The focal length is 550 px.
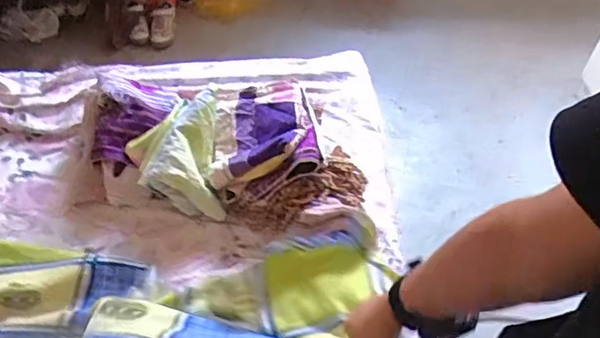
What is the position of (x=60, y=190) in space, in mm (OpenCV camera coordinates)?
(-470, 42, 1083)

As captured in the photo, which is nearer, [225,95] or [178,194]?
[178,194]

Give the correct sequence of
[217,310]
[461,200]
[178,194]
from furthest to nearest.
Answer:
[461,200] → [178,194] → [217,310]

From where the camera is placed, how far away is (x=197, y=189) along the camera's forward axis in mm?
1008

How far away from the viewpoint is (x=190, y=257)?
1029 mm

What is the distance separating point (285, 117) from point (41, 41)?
49.57 inches

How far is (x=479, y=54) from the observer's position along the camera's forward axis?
158.9cm

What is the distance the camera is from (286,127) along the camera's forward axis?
3.388 feet

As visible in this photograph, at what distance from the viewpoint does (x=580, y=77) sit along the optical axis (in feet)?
5.277

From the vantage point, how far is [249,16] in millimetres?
1868

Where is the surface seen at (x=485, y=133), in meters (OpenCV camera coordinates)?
(0.526, -0.101, 1.555)

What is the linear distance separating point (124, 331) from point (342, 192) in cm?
43.7

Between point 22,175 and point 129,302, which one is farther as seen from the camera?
point 22,175

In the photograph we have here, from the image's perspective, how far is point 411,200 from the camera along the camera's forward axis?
59.75 inches

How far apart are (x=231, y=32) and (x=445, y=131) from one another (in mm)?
831

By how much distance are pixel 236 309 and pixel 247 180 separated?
0.244m

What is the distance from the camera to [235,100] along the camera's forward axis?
111.2 cm

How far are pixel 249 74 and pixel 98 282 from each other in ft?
1.795

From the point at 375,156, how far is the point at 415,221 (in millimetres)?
452

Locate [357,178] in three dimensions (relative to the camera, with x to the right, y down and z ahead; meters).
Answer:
(0.110, 0.019, 1.053)

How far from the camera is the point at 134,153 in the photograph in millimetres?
1040

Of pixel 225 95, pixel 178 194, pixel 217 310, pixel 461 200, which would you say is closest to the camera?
pixel 217 310
